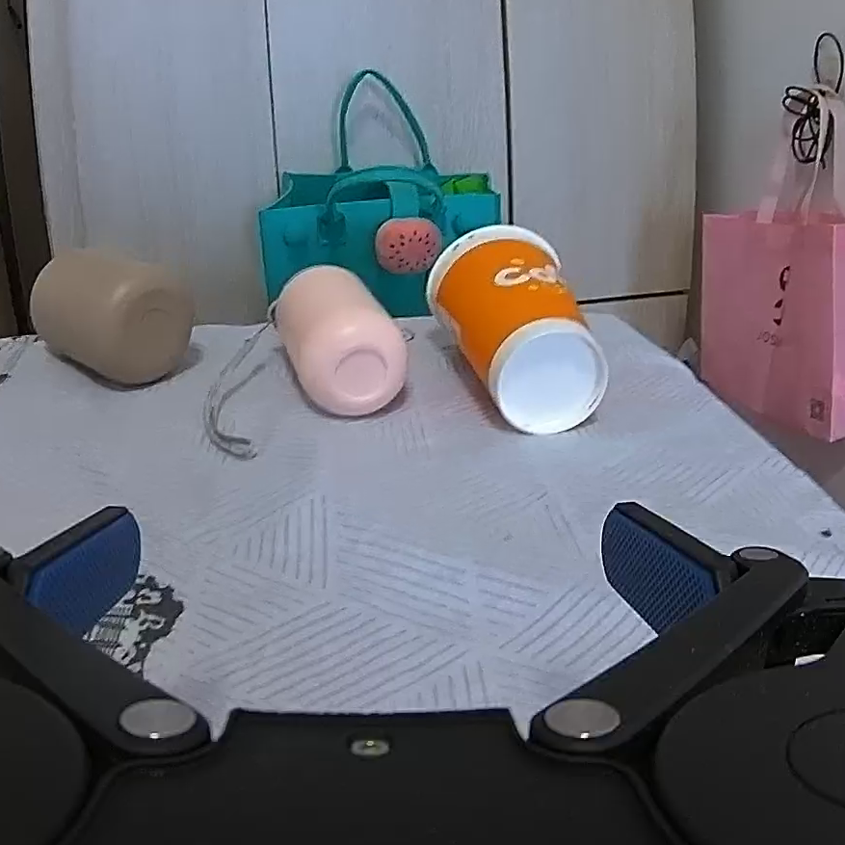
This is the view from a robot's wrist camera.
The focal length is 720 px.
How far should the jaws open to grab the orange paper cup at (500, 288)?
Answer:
0.067 m
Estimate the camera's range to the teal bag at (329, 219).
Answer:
0.841 m
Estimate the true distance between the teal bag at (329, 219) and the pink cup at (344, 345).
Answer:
0.502 m
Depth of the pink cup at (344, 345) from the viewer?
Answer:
0.364 m
